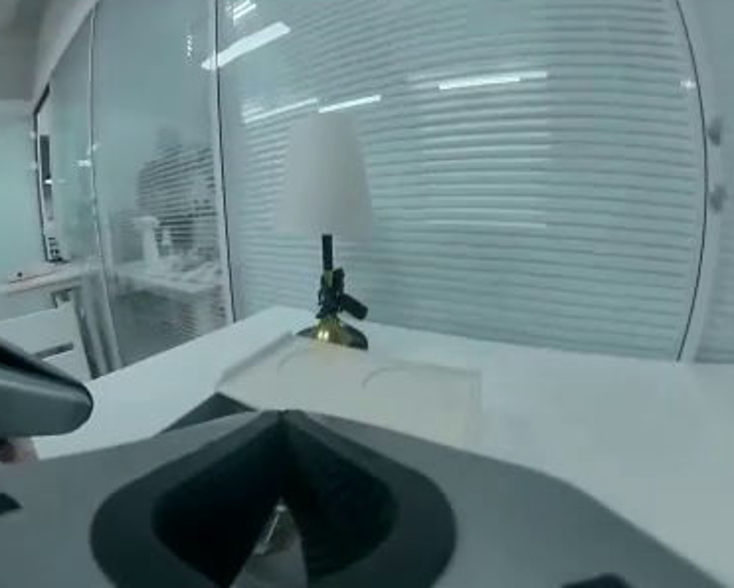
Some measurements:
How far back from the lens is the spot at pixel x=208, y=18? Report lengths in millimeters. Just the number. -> 591
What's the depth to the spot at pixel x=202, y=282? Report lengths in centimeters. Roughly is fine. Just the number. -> 90
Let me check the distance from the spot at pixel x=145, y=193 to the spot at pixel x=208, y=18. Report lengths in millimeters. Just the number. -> 702
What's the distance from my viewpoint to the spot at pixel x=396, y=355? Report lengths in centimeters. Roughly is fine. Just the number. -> 54
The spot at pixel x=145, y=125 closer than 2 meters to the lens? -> yes
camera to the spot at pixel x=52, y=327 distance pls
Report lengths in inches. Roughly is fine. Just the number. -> 18
